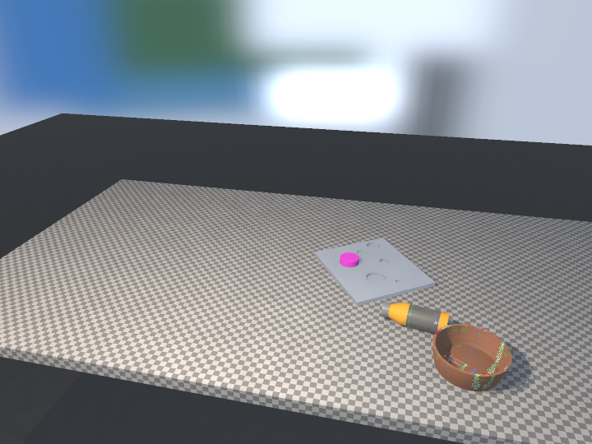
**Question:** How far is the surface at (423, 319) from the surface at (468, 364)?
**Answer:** Roughly 11 cm.

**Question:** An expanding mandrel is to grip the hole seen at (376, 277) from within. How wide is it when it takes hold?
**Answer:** Roughly 4 cm.

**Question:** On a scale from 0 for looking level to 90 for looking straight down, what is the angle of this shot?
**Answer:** Roughly 27°.

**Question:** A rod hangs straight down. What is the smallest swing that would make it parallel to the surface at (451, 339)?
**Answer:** Roughly 15°.

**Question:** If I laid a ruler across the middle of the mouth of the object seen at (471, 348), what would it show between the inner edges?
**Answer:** Roughly 12 cm.

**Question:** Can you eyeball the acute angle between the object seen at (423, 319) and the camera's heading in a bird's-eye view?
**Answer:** Roughly 66°.

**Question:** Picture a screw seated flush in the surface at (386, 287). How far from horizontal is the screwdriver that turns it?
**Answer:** Roughly 89°.

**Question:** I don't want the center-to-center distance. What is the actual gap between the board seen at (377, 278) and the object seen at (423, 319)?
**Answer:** Roughly 4 cm.

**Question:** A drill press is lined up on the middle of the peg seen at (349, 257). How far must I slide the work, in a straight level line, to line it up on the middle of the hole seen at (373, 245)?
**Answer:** Roughly 11 cm.

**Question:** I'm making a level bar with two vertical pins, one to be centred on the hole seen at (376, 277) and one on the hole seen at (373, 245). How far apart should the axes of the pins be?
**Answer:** Roughly 15 cm.

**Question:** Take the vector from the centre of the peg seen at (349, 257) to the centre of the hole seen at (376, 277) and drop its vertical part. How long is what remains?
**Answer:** Roughly 8 cm.

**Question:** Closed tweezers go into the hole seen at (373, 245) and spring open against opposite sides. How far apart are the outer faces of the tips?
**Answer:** Roughly 3 cm.

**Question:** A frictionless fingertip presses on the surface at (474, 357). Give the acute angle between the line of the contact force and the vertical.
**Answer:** Roughly 0°.

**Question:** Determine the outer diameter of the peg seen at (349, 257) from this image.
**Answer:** Roughly 5 cm.

